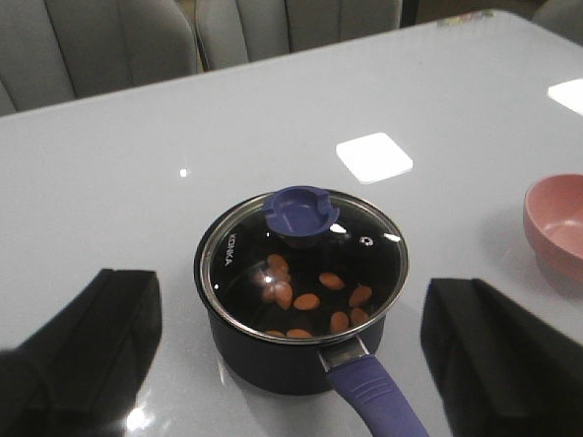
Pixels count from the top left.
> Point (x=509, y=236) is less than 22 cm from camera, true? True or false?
False.
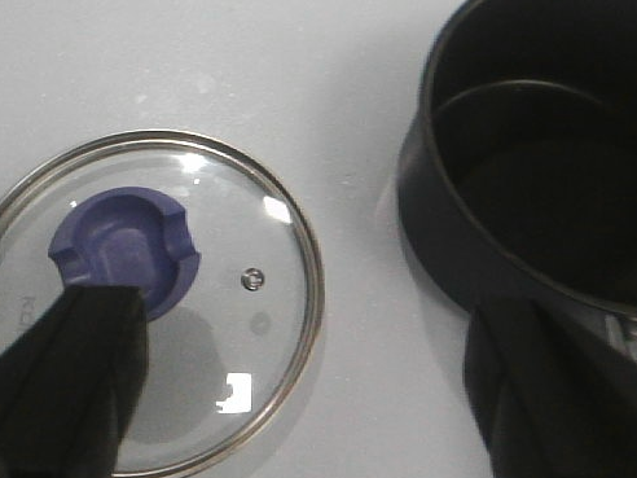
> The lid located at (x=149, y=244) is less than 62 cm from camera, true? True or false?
True.
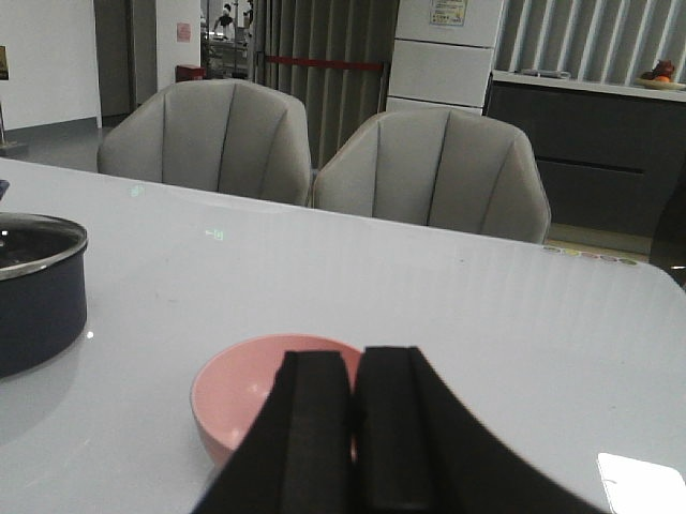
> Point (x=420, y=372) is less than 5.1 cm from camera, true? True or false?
False.
